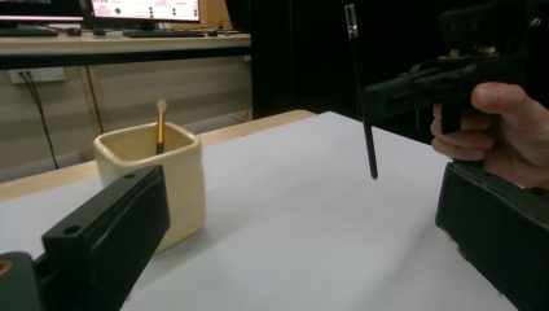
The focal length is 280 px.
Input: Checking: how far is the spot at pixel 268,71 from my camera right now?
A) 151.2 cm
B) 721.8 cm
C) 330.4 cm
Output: A)
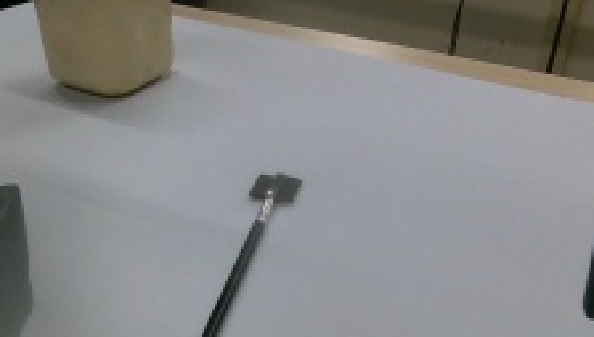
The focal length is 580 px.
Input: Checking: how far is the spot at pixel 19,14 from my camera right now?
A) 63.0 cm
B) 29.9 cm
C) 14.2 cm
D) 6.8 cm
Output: A)
